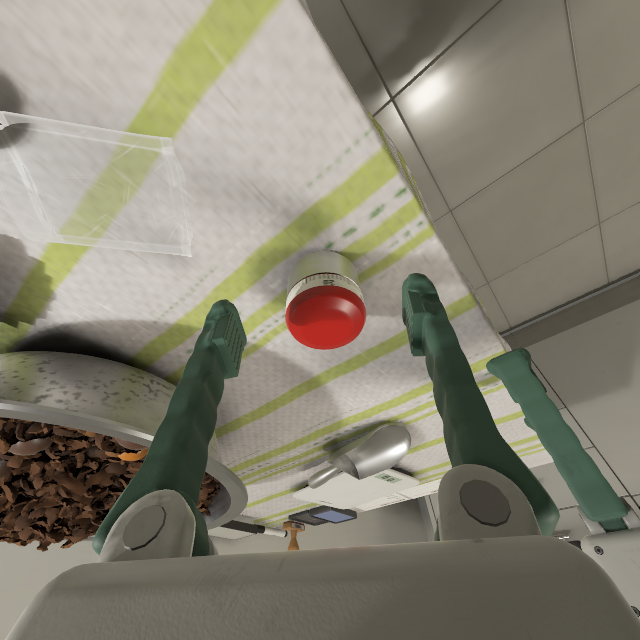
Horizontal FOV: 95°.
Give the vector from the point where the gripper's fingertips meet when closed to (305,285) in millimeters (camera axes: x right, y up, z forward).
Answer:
(-11, 20, 33)

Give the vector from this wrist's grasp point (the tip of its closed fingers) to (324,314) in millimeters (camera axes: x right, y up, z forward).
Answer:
(3, -1, 30)

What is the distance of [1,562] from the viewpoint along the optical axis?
0.478 metres

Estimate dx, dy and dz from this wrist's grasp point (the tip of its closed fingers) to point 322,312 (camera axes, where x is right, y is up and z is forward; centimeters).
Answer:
(0.2, 0.1, 2.9)

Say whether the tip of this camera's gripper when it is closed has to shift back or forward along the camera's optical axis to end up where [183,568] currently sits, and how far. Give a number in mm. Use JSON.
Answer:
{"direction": "back", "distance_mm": 125}

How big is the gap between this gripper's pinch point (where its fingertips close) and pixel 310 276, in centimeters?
4.8

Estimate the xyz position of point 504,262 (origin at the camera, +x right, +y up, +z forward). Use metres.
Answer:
(0.733, 0.228, 1.163)

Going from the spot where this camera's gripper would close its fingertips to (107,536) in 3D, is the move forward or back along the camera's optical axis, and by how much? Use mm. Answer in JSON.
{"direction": "back", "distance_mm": 109}

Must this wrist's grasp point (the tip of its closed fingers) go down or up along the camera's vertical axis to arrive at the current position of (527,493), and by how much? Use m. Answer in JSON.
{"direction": "down", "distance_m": 0.043}

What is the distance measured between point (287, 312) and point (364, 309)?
0.057 meters

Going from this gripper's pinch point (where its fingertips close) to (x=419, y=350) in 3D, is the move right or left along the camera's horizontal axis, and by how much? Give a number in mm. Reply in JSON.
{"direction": "right", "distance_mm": 49}

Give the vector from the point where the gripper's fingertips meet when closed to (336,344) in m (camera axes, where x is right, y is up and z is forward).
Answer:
(0.013, -0.024, 0.052)

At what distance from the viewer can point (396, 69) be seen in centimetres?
74.9

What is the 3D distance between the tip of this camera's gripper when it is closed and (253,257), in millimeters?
99

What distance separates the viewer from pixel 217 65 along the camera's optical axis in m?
0.161

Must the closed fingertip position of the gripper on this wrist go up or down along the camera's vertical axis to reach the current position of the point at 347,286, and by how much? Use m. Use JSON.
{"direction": "up", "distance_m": 0.019}

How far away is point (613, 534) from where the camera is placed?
0.183 meters

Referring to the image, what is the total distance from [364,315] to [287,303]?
5.8cm

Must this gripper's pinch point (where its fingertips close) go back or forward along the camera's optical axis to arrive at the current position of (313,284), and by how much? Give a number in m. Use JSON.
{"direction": "forward", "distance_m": 0.030}

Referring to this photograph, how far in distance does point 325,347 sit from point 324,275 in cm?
5.8
